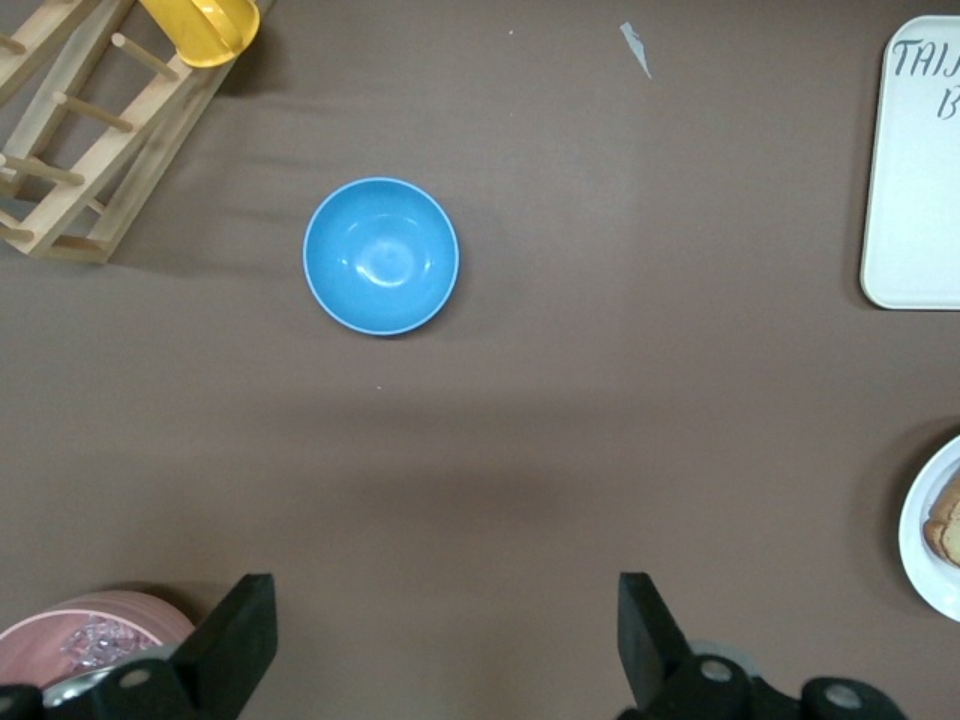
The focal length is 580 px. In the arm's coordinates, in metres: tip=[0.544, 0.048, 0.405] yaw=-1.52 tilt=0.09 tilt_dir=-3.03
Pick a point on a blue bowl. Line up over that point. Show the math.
Blue bowl: pixel (381, 254)
Where the gripper would land: (472, 358)
Gap right in the picture ≈ -0.082 m
Gap up in the picture ≈ 0.101 m
Picture right, in the arm's axes = (cos(yaw), sin(yaw)) = (cos(-1.52), sin(-1.52)) = (0.051, -0.999)
Picture up, in the arm's axes = (-sin(yaw), cos(yaw)) = (0.999, 0.051)
Move = gap right · picture right + gap up · picture up = -0.082 · (0.051, -0.999) + 0.101 · (0.999, 0.051) = (0.097, 0.087) m
New position = tip + move = (0.544, 0.048) + (0.097, 0.087) = (0.641, 0.135) m
Distance to move = √(0.097² + 0.087²) = 0.130 m
Already lined up (within 0.02 m)? 0.130 ≥ 0.02, so no
